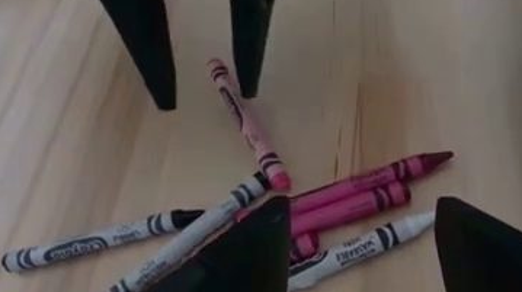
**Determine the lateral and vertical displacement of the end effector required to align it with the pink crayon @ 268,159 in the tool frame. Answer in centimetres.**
3.5 centimetres to the left / 2.2 centimetres down

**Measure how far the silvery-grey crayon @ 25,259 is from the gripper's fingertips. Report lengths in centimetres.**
16.9 centimetres

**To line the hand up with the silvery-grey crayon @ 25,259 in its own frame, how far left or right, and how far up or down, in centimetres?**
13.9 centimetres to the left / 6.2 centimetres down

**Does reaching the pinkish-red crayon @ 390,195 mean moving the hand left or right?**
right

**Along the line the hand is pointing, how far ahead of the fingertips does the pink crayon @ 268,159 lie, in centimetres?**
9.1 centimetres

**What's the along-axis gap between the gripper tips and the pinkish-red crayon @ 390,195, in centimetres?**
6.8 centimetres

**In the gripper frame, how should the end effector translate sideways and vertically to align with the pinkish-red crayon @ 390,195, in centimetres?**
1.5 centimetres to the right / 2.7 centimetres down

